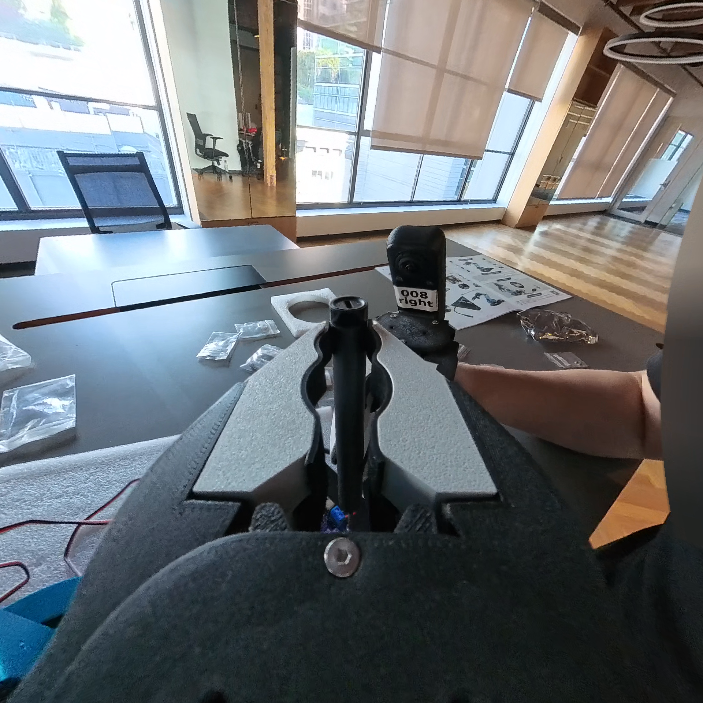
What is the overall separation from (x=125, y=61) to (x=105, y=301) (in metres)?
3.216

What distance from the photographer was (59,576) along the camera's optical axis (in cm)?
20.9

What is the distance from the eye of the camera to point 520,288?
2.448 ft

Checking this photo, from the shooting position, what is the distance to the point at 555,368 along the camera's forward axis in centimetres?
49.2

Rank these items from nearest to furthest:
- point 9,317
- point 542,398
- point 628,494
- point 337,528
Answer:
point 337,528, point 542,398, point 9,317, point 628,494

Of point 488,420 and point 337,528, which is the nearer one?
point 488,420

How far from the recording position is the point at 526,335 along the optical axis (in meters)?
0.566

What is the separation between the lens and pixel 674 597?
19.4 cm

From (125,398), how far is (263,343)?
18.0 cm

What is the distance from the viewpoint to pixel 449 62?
12.001 feet

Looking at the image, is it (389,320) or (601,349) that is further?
(601,349)

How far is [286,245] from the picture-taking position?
1.828m

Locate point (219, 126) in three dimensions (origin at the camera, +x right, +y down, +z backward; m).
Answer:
(-1.068, -1.813, -2.381)

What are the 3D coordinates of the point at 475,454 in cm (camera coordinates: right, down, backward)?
(3.0, 2.5, -7.2)

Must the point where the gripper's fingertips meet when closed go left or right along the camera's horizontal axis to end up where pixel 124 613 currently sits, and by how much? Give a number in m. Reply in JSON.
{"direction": "left", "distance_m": 0.033}

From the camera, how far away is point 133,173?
1.898m

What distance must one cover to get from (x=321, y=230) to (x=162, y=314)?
368.6cm

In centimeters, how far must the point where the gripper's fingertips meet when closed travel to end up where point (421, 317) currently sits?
14.3

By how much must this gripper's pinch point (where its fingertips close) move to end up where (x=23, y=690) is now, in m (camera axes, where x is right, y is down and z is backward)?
(-0.045, 0.061, 0.112)

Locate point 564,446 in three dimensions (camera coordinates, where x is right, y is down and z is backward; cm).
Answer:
(25.3, 11.3, -35.1)

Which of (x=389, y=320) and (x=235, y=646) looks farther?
(x=389, y=320)

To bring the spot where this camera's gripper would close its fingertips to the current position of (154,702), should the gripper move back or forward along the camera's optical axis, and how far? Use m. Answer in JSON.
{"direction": "back", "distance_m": 0.116}

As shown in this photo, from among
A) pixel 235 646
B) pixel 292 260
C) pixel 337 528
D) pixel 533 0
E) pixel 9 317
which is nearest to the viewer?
pixel 235 646

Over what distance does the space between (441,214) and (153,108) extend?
13.165ft

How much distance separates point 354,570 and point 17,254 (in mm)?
3580

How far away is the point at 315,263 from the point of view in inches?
28.11

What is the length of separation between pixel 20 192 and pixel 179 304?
329.1 cm
